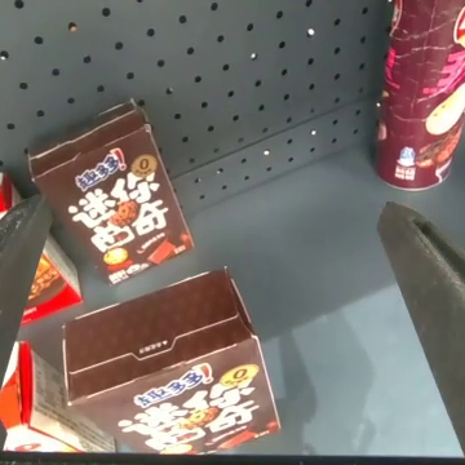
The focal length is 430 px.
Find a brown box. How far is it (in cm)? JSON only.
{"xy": [168, 381], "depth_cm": 19.4}
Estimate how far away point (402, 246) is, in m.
0.109
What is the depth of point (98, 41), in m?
0.301
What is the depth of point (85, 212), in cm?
34.2
